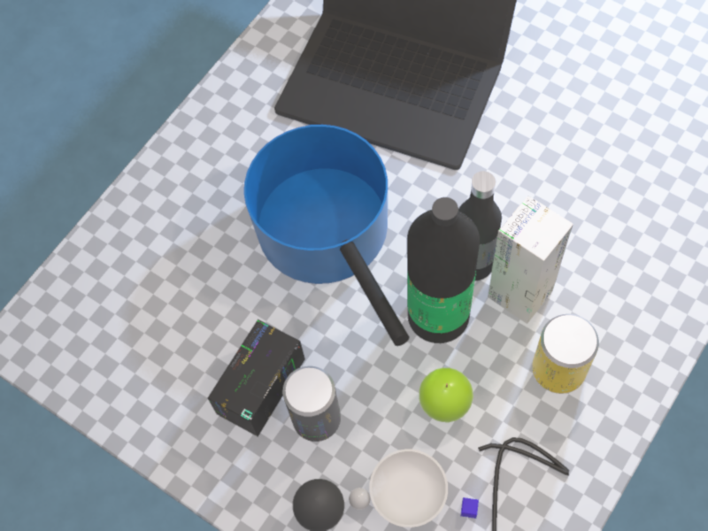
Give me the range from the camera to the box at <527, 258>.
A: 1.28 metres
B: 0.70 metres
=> A
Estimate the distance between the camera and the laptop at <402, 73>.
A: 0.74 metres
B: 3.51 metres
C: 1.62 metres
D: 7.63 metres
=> C
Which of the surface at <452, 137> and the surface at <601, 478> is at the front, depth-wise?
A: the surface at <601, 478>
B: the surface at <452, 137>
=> A
